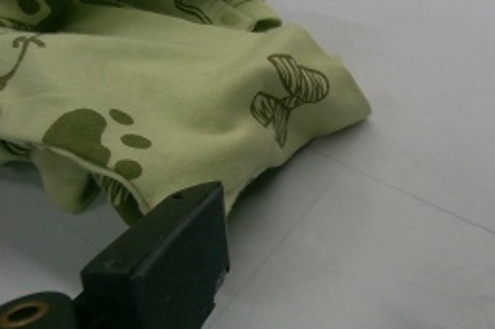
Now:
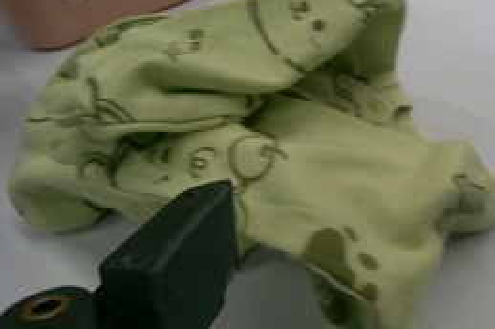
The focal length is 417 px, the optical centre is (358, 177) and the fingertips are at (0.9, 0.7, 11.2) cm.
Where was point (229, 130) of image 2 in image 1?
out of view
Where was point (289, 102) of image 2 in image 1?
[98, 10]
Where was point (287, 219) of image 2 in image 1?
[37, 107]
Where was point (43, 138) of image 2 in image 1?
out of view
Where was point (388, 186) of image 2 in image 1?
[191, 73]
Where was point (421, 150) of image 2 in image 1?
[250, 41]
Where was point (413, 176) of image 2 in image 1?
[228, 64]
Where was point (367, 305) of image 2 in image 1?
[127, 184]
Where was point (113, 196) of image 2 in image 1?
out of view
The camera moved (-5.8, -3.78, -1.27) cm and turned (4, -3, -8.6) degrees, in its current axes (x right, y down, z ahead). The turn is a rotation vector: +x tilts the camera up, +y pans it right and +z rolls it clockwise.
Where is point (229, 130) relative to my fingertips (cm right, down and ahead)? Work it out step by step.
In image 1: out of view, so can't triangulate
Depth by eye ≈ 15.7 cm
Right of the camera = (x − centre x) × depth / focal length = (229 − 358) × 15.7 / 417 = -4.9 cm
Down from the camera = (y − centre y) × depth / focal length = (130 − 177) × 15.7 / 417 = -1.8 cm
Offset = (right, down, depth) − fingertips = (-4.9, -1.8, 15.7) − (0.9, 0.7, 11.2) = (-5.8, -2.5, 4.5) cm
Between the fingers? no
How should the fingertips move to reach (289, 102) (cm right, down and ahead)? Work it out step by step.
In image 1: (98, 10)
Lens distortion: small
With the camera's turn undone = (98, 10) rotated by (-4, 3, 8.6) degrees = (158, 14)
Shift in x = 158 − 289 = -131 px
Pixels from centre = 158 − 358 = -200 px
Depth = (focal length × move right − pixels from centre × move ahead) / shift = (417 × (-5.8) − (-200) × (-1.27)) / (-131) = (-2418.6 − 254) / (-131) = -2672.6 / (-131) = 20.4 cm
Right of the camera = (x − centre x) × depth / focal length = (289 − 358) × 20.4 / 417 = -3.4 cm
Down from the camera = (y − centre y) × depth / focal length = (102 − 177) × 20.4 / 417 = -3.7 cm
Offset = (right, down, depth) − fingertips = (-3.4, -3.7, 20.4) − (0.9, 0.7, 11.2) = (-4.3, -4.4, 9.2) cm
Between the fingers? no
